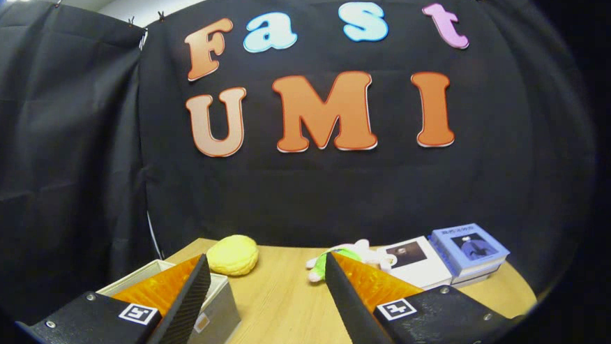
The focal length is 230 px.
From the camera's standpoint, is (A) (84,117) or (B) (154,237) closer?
(A) (84,117)

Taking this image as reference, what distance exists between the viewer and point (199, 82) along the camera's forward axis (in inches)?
34.75

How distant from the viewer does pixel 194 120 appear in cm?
90.5

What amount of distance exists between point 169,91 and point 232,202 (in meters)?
0.69

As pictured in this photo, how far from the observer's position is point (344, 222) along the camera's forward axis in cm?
81.9

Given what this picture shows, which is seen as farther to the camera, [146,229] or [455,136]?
[146,229]

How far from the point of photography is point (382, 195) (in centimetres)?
78.2

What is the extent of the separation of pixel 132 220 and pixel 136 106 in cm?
65.2

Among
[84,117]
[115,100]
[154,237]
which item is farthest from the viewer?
[154,237]

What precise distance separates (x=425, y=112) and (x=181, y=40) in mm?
1214

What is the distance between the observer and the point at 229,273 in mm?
570

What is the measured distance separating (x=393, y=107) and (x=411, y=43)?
1.087 feet

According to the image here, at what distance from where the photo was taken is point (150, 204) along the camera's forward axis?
0.93 m

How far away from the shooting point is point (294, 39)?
77.7 centimetres

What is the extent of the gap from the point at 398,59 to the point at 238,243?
2.988 feet

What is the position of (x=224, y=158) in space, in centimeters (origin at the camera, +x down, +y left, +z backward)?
(-6.5, 33.2, -89.6)

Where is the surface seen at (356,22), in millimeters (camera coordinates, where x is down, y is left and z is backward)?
(-677, -241, -720)

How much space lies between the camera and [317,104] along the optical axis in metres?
0.79

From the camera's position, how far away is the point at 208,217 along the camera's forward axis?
946 millimetres

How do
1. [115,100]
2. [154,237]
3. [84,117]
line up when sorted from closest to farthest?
[84,117] → [115,100] → [154,237]

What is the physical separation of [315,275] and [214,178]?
0.63 metres

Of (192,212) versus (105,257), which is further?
(192,212)

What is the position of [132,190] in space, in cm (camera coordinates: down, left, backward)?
(10.9, 76.6, -81.4)
